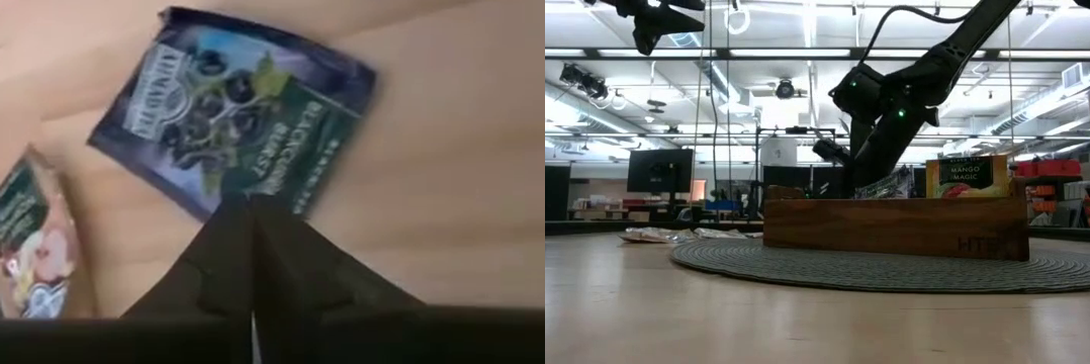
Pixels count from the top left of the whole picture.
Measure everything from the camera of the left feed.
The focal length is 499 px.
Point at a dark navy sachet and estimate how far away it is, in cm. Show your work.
Pixel: (234, 114)
Edge pixels: (141, 60), (330, 169)
Apparent size = √((330 - 141)² + (169 - 60)²) = 218 px
Real size ≈ 6.3 cm
Depth = focal length · real size / apparent size = 499 · 6.3 / 218 = 14.4 cm
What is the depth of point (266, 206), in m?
0.098
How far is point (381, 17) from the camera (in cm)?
12.8
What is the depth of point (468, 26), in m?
0.117
